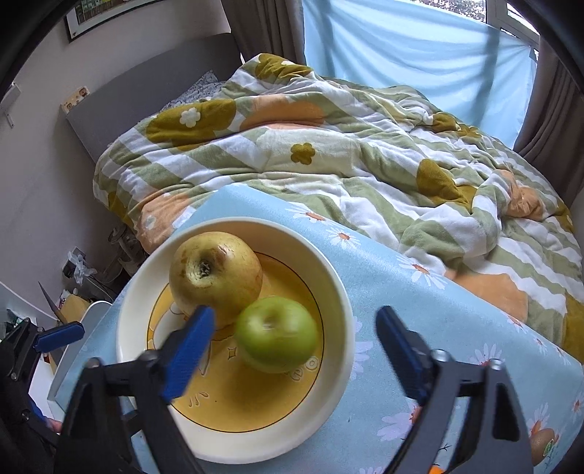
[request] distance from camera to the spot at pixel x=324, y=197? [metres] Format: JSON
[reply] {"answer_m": 0.46}
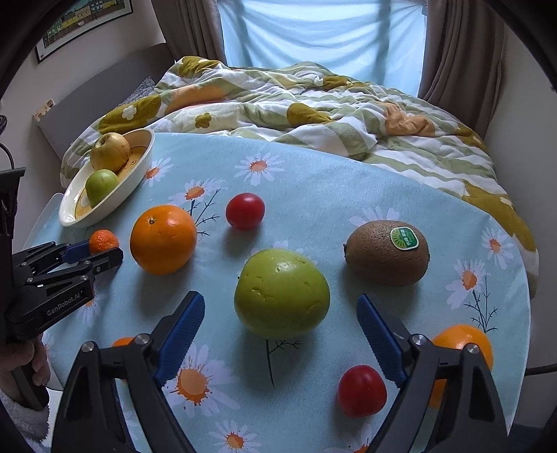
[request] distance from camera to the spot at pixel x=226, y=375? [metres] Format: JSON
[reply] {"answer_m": 0.12}
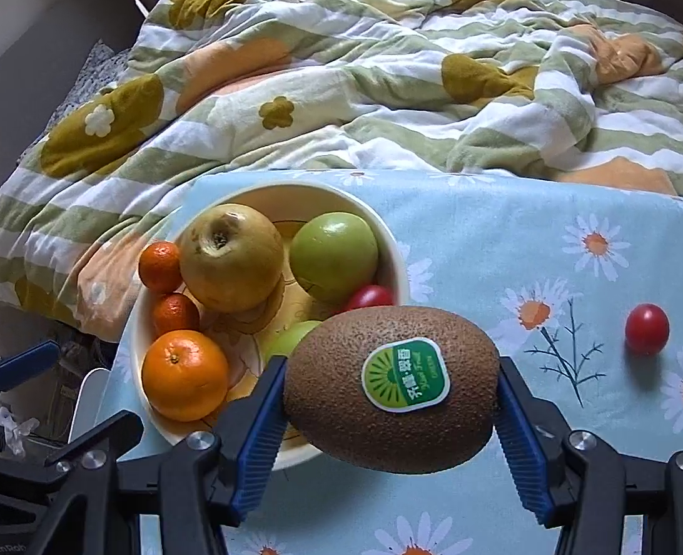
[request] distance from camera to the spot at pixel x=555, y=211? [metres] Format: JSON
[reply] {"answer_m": 0.25}
